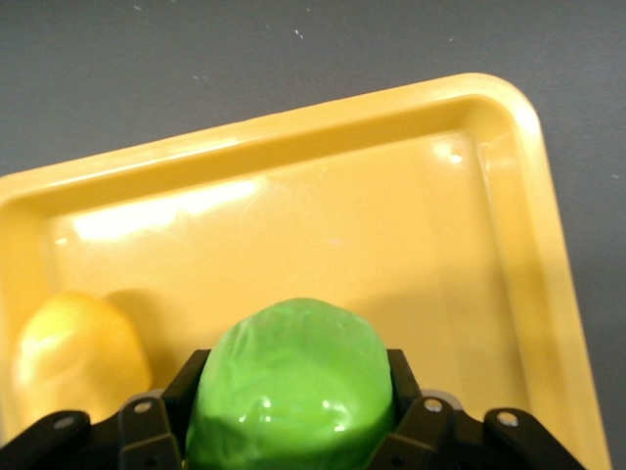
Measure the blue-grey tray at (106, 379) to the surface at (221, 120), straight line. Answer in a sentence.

This photo doesn't show any blue-grey tray.

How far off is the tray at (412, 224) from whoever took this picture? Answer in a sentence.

Along the camera's viewing axis, the tray at (412, 224) is 24cm out.

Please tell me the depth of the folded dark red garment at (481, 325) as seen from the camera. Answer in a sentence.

This image doesn't seem to have a folded dark red garment in it.

